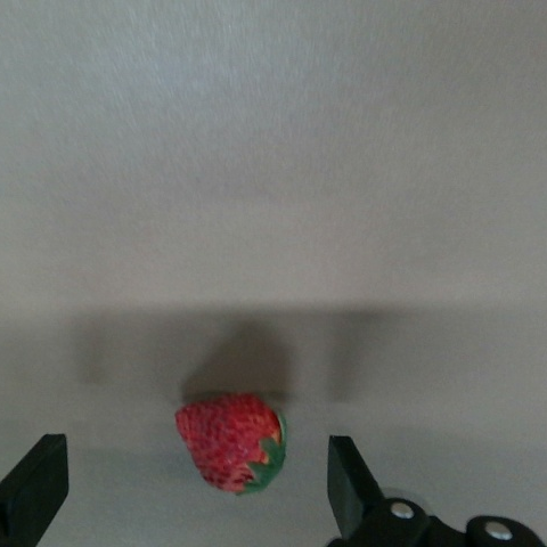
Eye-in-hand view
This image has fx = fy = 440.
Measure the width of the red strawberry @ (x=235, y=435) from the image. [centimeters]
3.1 centimeters
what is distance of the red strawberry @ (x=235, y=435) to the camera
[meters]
0.136 meters
